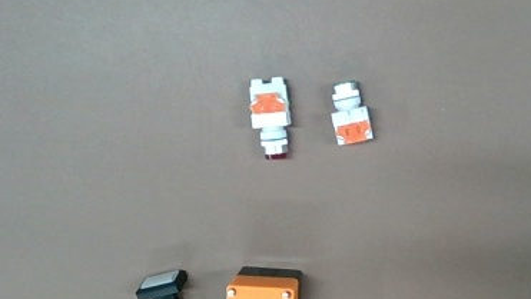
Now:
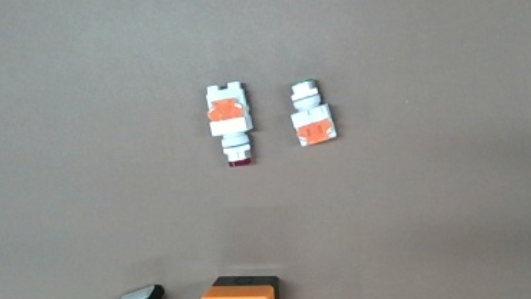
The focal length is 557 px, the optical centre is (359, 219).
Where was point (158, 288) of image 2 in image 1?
[182, 273]
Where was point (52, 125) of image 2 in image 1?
[93, 104]
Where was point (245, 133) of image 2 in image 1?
[284, 128]
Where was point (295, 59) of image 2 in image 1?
[338, 60]
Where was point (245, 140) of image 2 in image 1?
[283, 135]
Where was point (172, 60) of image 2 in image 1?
[218, 51]
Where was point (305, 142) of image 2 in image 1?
[342, 141]
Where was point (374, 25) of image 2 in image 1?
[418, 33]
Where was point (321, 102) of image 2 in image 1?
[361, 103]
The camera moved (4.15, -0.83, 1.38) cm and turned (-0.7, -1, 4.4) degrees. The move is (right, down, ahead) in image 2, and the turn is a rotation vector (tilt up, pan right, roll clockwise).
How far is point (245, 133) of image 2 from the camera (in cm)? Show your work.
In image 1: (284, 128)
Lens distortion: small
With the camera's turn undone = (284, 128) rotated by (0.7, 1, -4.4) degrees = (287, 127)
Disparity in x = 287 - 245 = 42 px
Pixels from centre = 287 - 359 = -72 px
Depth = (focal length * move right - pixels from centre * move ahead) / disparity = (557 * 4.15 - (-72) * 1.38) / 42 = (2311.55 - (-99.36)) / 42 = 2410.91 / 42 = 57.4 cm
